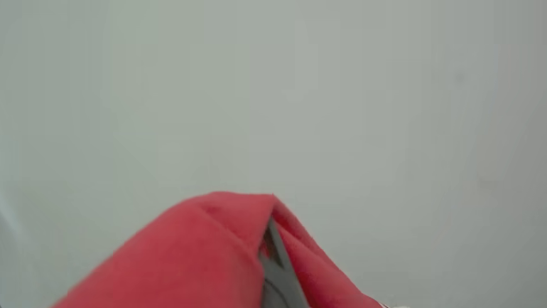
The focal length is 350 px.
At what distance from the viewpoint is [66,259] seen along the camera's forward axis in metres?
0.84

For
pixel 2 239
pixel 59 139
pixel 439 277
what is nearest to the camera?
pixel 439 277

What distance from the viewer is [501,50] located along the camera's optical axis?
490mm

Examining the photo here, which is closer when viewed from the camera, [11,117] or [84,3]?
[84,3]

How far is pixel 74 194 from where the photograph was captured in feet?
2.55

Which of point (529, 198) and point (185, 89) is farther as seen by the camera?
point (185, 89)

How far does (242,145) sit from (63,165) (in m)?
0.45

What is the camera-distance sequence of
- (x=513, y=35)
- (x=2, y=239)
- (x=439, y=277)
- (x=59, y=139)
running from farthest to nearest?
(x=2, y=239) → (x=59, y=139) → (x=439, y=277) → (x=513, y=35)

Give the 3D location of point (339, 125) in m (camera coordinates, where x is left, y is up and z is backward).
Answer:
(-0.104, 0.044, -0.573)

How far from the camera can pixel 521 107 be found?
49.7 centimetres

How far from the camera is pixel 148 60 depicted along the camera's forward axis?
645mm

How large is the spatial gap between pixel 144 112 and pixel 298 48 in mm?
321

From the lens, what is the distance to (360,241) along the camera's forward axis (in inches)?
23.80

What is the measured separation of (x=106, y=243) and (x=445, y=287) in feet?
2.36

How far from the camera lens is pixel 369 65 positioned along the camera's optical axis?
541 millimetres

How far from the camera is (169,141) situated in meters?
0.67

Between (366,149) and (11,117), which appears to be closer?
(366,149)

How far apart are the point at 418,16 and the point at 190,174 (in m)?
0.46

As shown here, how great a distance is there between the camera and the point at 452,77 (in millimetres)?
514

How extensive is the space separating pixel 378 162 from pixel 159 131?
1.342ft

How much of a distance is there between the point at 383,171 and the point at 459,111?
0.14 m

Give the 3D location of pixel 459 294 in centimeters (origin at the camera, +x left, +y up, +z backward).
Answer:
(-31.3, -23.5, -57.5)

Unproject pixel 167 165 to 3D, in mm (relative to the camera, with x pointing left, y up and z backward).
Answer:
(215, -23, -684)
